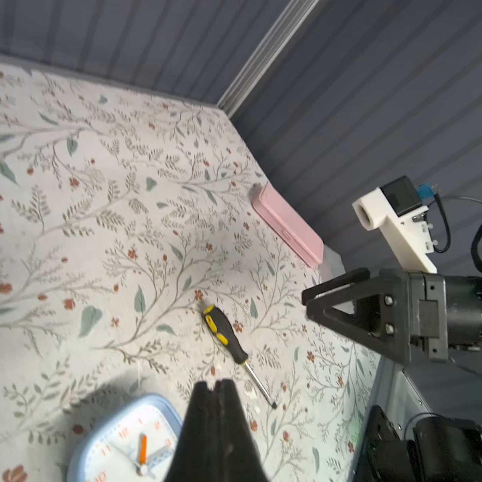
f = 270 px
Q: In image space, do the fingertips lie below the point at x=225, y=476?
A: No.
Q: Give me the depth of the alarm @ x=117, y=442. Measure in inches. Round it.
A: I'd say 9 inches.
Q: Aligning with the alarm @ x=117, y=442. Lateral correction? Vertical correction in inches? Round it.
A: Slide 3 inches left and 6 inches down.
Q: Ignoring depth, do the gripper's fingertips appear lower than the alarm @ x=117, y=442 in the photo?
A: No.
